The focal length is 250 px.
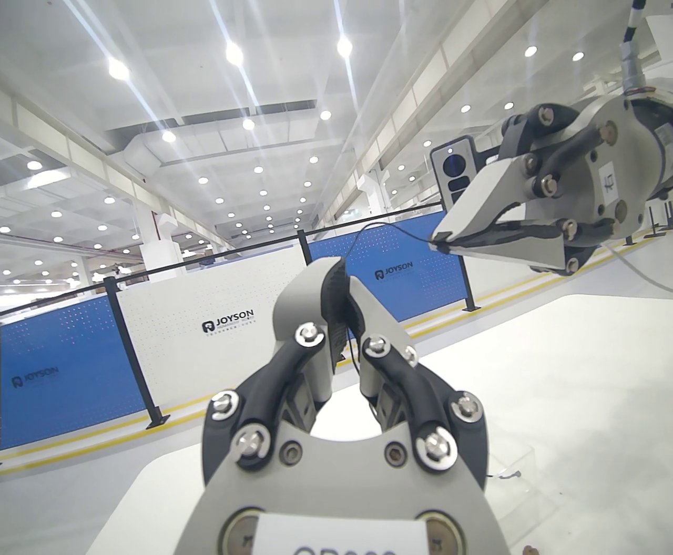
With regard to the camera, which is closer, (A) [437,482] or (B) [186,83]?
(A) [437,482]

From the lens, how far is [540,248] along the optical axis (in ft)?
0.322

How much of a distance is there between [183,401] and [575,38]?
7.008m

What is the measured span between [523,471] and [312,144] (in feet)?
20.800

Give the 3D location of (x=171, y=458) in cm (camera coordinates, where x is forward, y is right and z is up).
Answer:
(40.2, -28.9, -30.5)

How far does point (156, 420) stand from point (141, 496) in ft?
6.564

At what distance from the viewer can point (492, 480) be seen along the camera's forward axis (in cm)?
23.0

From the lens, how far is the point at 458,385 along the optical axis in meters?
0.398

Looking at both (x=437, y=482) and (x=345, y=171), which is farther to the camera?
(x=345, y=171)

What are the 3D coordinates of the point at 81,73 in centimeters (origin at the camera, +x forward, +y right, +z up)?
(278.8, -329.9, 258.0)

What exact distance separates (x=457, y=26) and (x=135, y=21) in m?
4.483

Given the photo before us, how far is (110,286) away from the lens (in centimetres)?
175.0

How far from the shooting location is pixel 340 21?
11.168 ft

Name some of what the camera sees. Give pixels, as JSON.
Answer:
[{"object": "thin black zip tie", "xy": [409, 234]}]

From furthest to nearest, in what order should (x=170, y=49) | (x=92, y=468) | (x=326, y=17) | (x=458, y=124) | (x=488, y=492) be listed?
(x=458, y=124), (x=326, y=17), (x=170, y=49), (x=92, y=468), (x=488, y=492)

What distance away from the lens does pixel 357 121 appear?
17.596 ft

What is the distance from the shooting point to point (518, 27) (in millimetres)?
3383

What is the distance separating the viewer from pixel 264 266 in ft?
6.683
